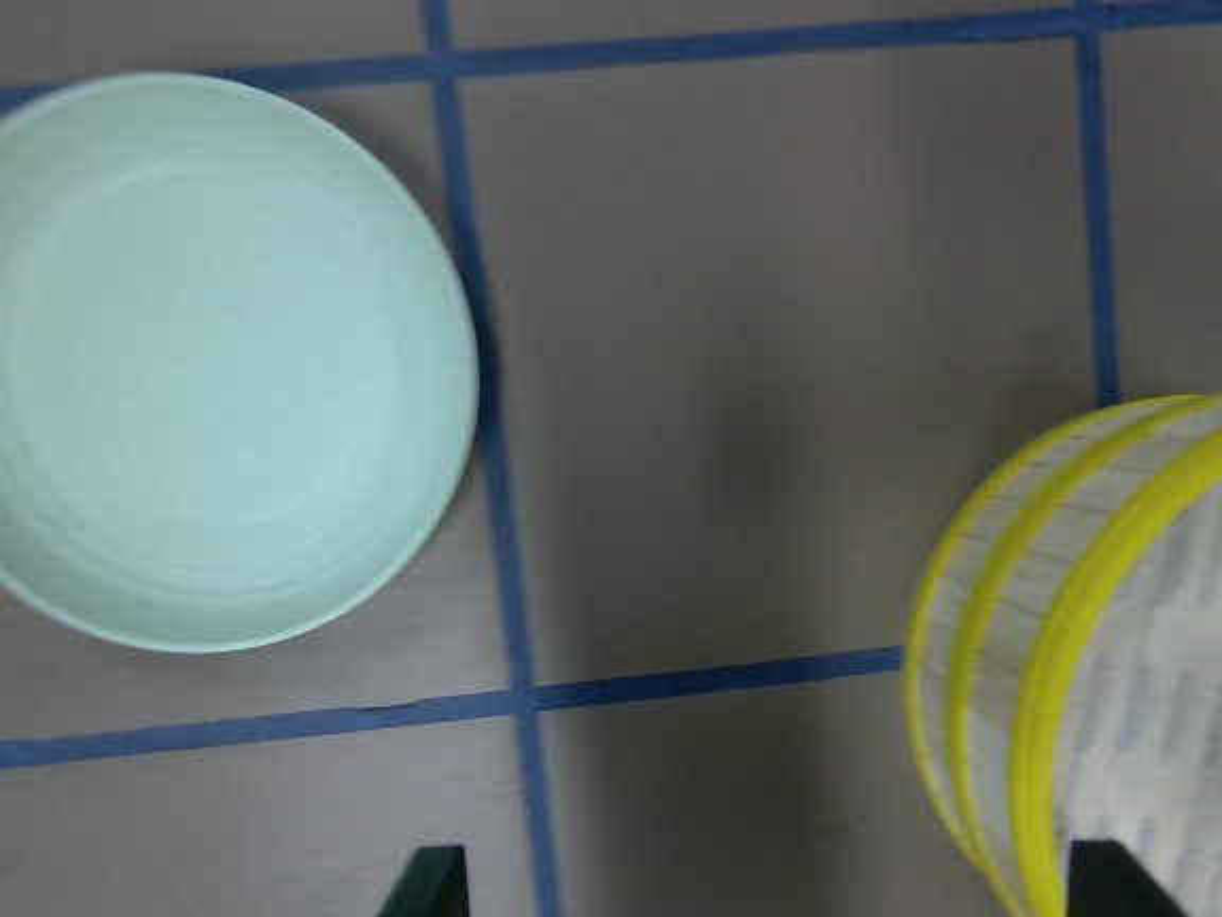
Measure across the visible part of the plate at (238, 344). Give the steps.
True size ≈ 19.7 cm
Edges: (238, 85), (238, 648)
Size in pixels = 648 - 85 = 563 px
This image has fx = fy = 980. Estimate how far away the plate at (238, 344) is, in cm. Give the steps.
Distance = focal length · true size / size in pixels = 980 · 19.7 / 563 = 34.3 cm
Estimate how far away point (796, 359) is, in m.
0.38
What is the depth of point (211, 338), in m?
0.37
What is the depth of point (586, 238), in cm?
37.4
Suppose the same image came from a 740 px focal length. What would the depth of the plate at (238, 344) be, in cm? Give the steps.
Distance = focal length · true size / size in pixels = 740 · 19.7 / 563 = 25.9 cm
